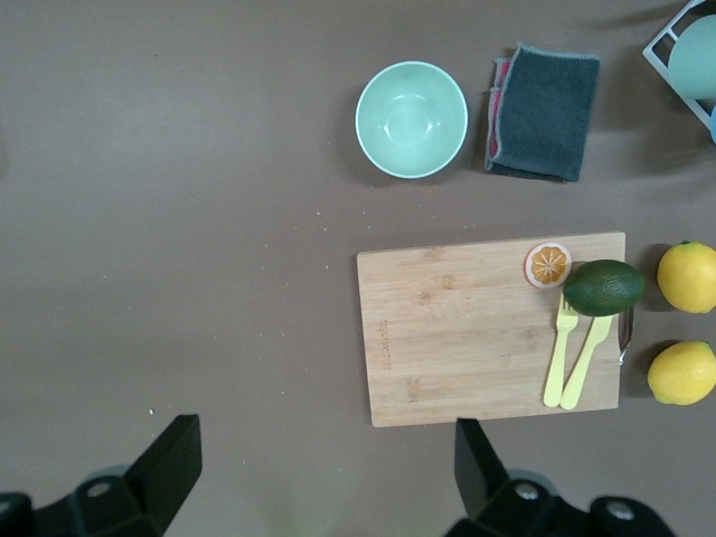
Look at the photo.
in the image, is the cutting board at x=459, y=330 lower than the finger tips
no

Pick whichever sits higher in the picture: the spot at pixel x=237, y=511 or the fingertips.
the fingertips

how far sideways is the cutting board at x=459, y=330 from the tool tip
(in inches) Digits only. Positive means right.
5.5

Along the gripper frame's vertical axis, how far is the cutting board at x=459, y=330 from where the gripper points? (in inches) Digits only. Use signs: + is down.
2.4

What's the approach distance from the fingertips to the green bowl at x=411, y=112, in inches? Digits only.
14.1

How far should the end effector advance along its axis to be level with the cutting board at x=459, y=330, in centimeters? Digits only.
38.0

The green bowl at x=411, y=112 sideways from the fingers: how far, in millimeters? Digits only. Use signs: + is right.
72

